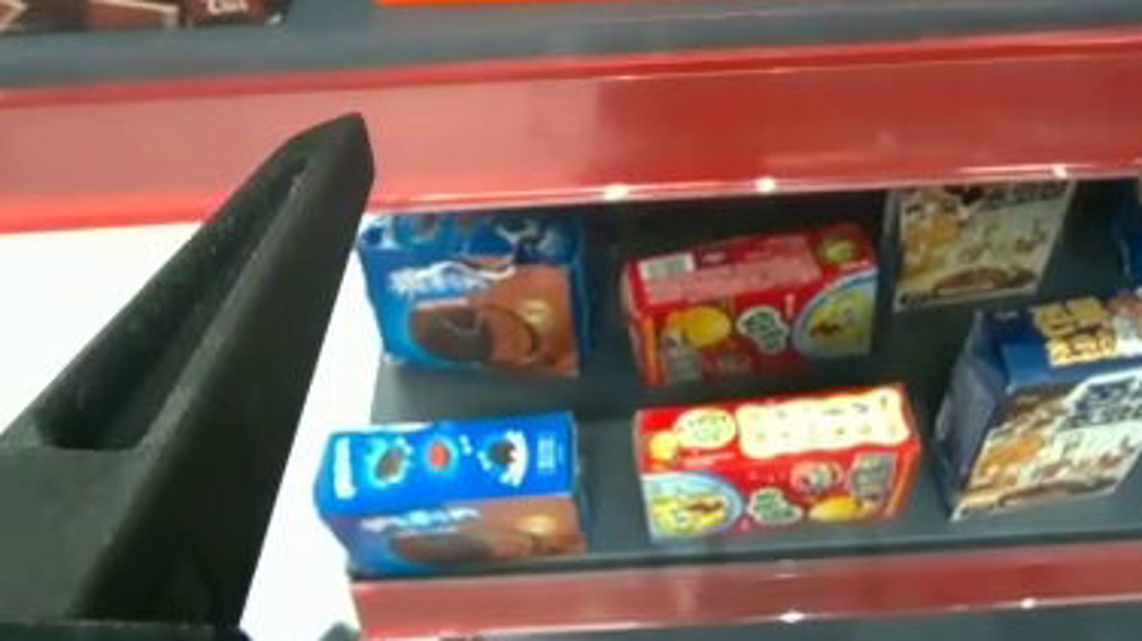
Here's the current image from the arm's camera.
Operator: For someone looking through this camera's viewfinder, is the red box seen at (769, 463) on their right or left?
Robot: Right.
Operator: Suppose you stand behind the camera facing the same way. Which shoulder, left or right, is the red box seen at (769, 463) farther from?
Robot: Left.
